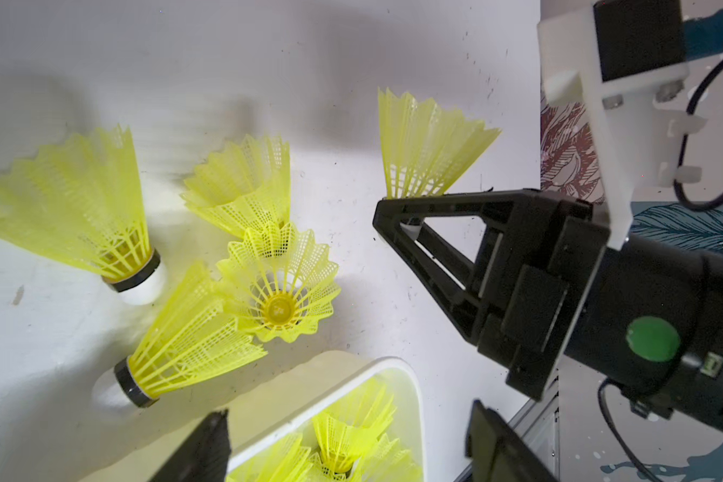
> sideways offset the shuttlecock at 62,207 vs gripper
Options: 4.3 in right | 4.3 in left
4.3 in left
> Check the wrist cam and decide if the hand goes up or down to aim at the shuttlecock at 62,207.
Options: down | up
up
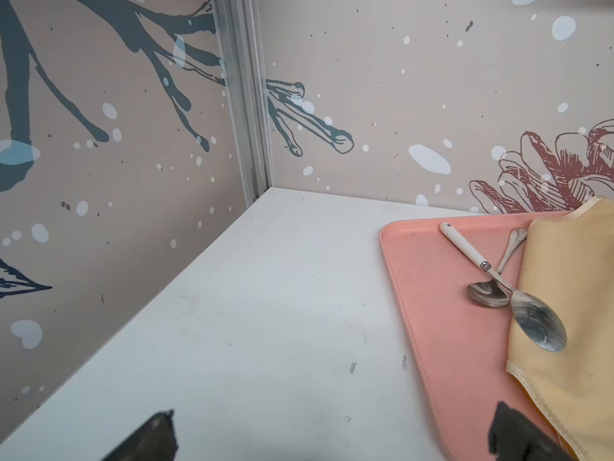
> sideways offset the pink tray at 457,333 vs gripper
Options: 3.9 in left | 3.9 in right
3.9 in right
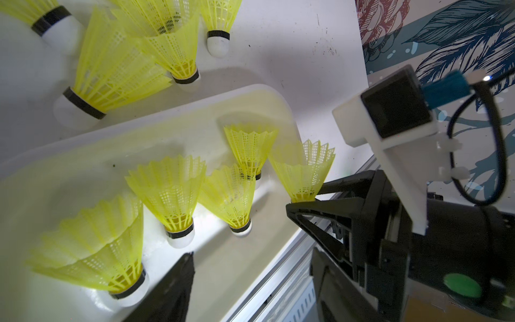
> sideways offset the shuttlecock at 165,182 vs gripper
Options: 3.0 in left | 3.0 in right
3.0 in left
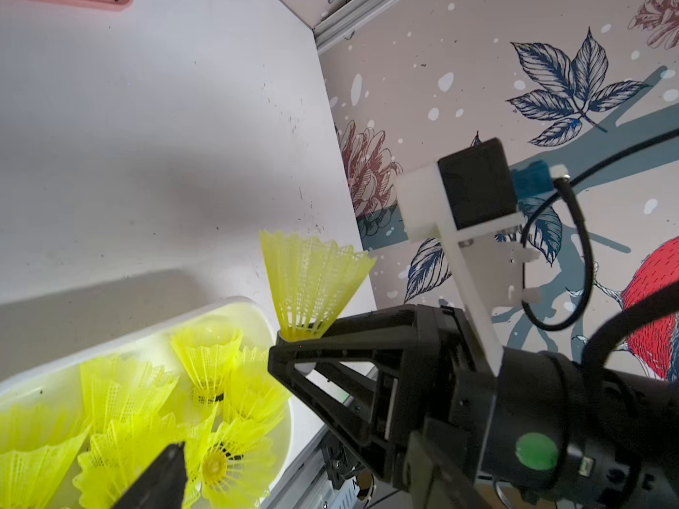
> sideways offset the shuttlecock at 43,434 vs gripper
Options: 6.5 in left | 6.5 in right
6.5 in left
